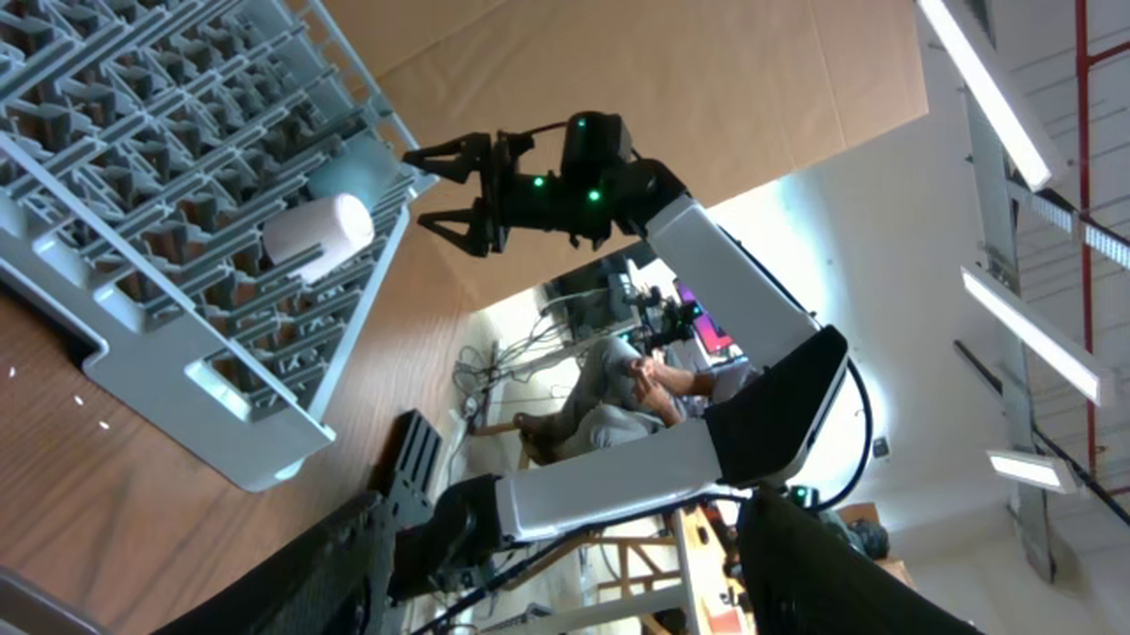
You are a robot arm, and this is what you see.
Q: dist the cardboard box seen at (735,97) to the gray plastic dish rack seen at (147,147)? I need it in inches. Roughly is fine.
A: 28
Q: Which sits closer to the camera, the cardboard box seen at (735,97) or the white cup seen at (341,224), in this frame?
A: white cup
